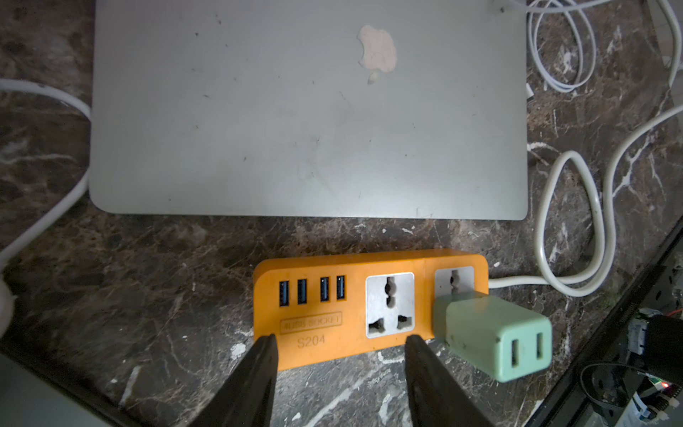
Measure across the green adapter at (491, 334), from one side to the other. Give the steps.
Real size ≈ 4.2 cm
Edges: (478, 368), (505, 300)
Apparent size = √((505 − 478)² + (368 − 300)²) = 73 px
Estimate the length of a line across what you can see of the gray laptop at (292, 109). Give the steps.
Real size ≈ 30.2 cm
Edges: (92, 109), (525, 109)
Apparent size = 525 − 92 = 433 px
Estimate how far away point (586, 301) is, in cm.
26.0
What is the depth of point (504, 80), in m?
0.204
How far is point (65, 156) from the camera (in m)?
0.119
